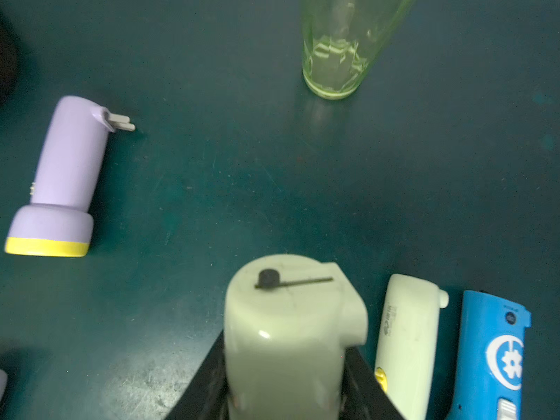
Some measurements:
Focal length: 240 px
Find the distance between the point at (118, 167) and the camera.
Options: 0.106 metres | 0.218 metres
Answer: 0.218 metres
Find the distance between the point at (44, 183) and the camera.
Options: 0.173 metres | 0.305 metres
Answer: 0.173 metres
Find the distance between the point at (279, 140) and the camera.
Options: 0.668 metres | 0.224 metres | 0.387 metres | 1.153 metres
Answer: 0.224 metres
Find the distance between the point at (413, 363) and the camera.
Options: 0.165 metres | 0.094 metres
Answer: 0.165 metres
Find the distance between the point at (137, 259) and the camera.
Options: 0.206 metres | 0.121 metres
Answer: 0.206 metres
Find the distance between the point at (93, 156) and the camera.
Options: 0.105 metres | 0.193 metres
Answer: 0.193 metres
